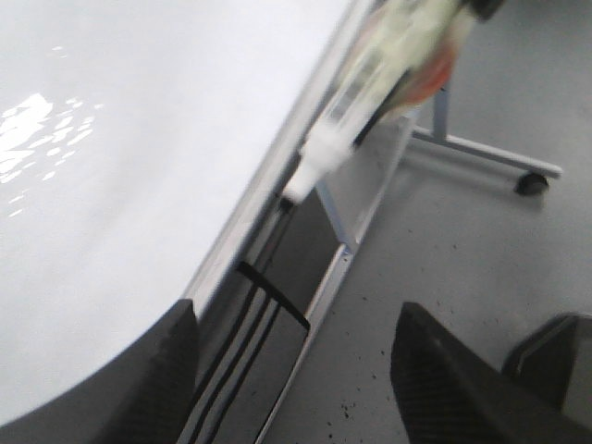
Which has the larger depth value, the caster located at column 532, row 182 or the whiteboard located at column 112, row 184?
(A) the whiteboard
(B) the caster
B
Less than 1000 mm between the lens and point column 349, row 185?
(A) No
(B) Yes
B
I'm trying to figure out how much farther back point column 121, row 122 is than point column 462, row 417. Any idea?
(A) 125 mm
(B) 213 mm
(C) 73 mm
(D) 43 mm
B
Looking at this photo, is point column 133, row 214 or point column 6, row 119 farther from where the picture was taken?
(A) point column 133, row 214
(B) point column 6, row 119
A
